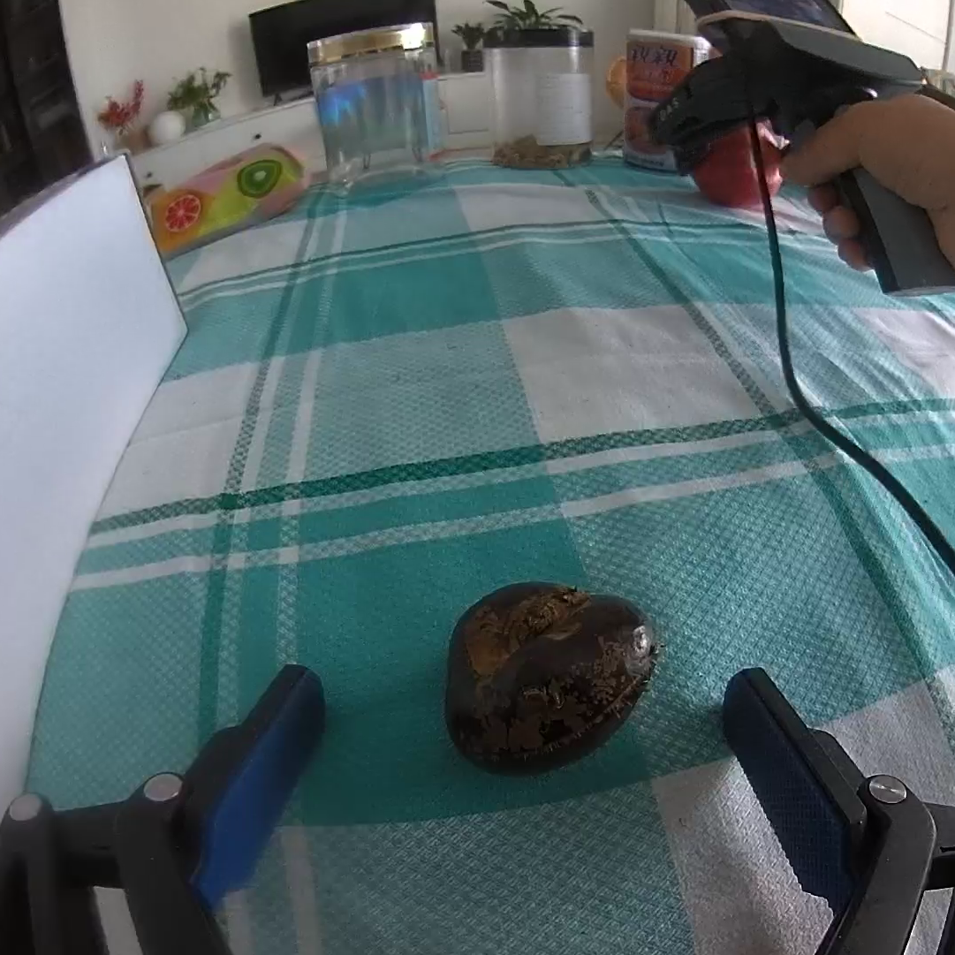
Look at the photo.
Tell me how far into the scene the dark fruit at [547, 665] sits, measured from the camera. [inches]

approx. 3.6 inches

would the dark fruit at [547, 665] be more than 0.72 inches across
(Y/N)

Y

